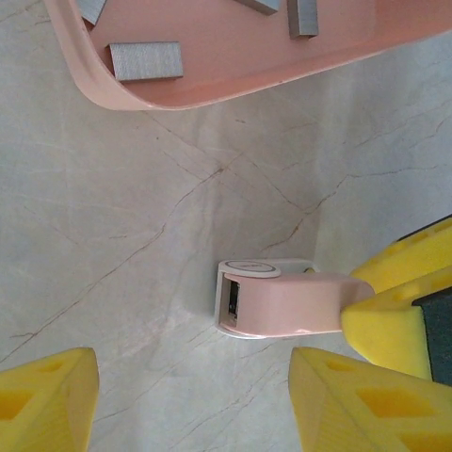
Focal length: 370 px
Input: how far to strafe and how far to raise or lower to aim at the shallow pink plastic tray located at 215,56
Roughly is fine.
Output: right by 1 cm / up by 7 cm
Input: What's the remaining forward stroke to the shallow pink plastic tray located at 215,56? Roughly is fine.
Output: about 10 cm
